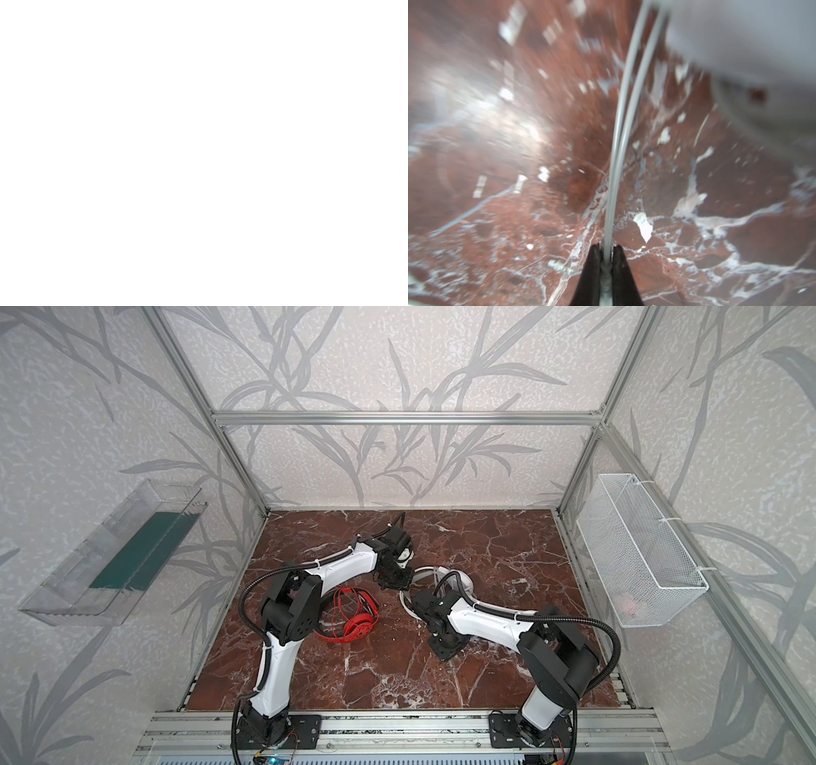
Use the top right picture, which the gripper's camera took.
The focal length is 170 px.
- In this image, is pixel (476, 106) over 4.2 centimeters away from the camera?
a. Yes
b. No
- a. Yes
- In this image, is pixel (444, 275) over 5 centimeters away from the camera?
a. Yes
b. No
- a. Yes
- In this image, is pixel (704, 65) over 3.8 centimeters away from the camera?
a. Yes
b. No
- a. Yes
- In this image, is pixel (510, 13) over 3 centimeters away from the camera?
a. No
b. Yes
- b. Yes
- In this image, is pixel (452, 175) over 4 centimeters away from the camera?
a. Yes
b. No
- a. Yes
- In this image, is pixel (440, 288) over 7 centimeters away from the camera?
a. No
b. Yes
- b. Yes
